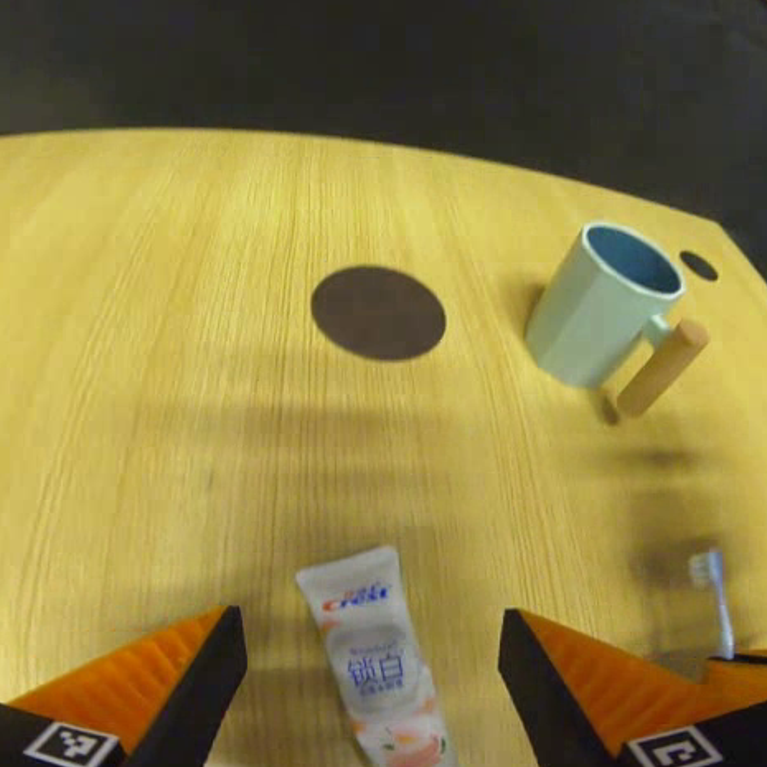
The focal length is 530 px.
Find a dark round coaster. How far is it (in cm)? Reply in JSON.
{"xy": [375, 309], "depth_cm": 36.7}
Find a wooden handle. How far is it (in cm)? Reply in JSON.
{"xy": [668, 362], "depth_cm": 29.1}
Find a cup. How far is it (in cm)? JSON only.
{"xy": [617, 287], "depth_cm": 28.8}
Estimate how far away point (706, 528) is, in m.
0.300
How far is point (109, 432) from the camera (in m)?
0.267
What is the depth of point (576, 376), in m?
0.351
